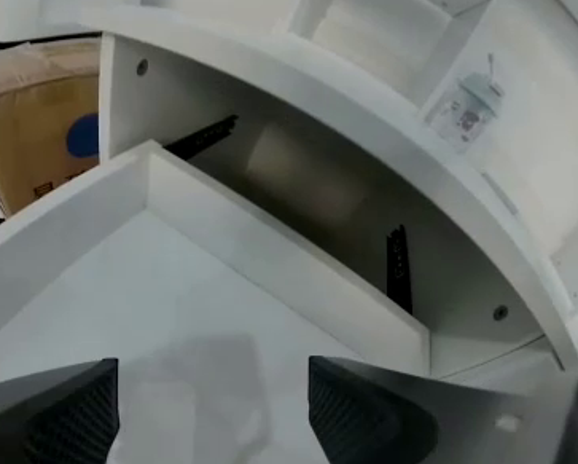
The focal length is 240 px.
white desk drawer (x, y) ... <19, 263>
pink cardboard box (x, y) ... pink cardboard box not found
